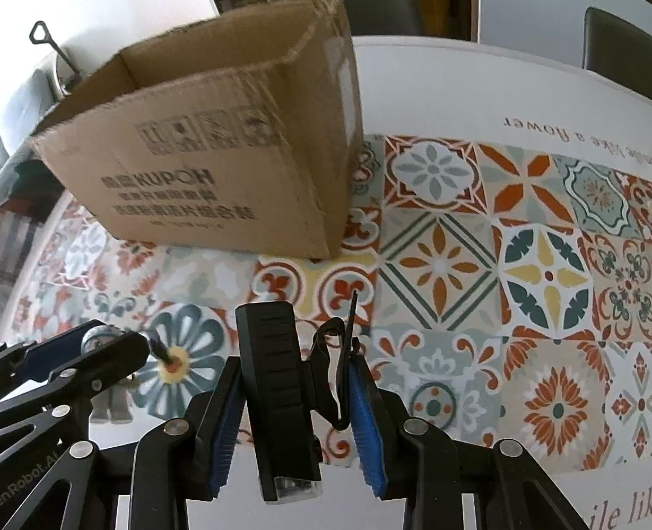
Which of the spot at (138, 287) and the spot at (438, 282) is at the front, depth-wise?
The spot at (438, 282) is closer to the camera.

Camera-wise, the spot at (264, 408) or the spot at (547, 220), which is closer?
That would be the spot at (264, 408).

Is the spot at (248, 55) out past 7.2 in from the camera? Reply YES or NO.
YES

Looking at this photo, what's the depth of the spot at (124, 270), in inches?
The depth is 10.7 in.

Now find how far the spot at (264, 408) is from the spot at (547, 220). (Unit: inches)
~10.4 in

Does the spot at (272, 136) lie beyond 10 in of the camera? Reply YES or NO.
NO

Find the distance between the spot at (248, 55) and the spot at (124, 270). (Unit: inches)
About 9.1 in apart.

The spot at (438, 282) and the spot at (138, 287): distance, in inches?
~9.8 in

